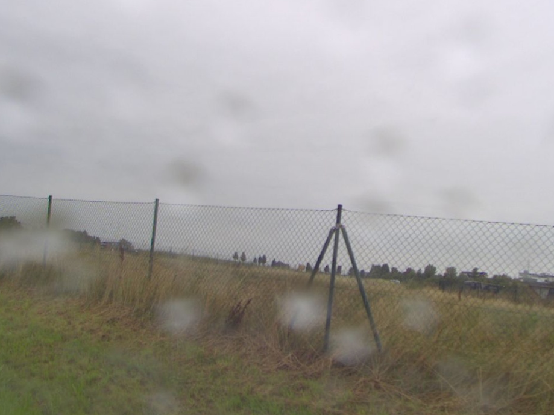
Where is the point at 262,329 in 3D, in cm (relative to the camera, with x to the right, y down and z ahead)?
(-18, 145, 728)

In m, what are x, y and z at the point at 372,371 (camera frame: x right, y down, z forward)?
(1.03, 1.70, 6.26)

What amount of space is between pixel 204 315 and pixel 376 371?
9.05ft

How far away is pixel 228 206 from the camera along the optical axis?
793 centimetres

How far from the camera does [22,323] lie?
358 inches

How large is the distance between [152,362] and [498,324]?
3224 centimetres

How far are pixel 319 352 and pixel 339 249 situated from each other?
1.15 m

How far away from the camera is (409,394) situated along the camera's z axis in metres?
5.89

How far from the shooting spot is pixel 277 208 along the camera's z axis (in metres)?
7.35

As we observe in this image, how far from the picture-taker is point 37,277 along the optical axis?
1127 centimetres

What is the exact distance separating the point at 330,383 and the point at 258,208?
243cm

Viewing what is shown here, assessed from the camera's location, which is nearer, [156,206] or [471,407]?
[471,407]

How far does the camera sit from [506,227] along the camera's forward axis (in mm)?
6031

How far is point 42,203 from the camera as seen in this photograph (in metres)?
11.5

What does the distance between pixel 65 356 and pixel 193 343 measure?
5.52 ft

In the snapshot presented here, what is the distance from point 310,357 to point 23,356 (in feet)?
12.7

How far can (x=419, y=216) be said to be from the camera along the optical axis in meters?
6.34

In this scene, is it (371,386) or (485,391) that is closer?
(485,391)

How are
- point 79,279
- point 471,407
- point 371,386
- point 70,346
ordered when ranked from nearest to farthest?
point 471,407, point 371,386, point 70,346, point 79,279

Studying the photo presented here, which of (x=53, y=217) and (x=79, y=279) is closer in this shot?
(x=79, y=279)

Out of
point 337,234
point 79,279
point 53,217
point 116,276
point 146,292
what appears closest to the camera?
point 337,234

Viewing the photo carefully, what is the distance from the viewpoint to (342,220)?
6732mm

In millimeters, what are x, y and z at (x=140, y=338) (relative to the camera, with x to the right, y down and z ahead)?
(-1864, 1710, 7977)
